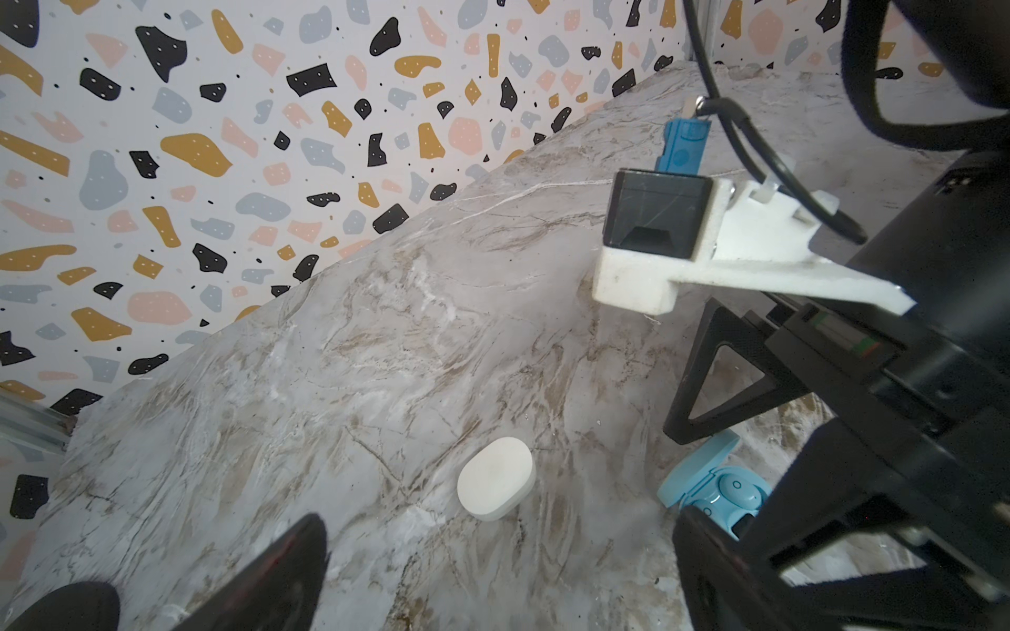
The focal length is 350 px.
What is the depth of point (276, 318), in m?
0.49
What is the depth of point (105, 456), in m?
0.41
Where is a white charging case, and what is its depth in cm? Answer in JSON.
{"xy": [496, 480], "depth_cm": 24.7}
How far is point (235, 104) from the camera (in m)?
0.42
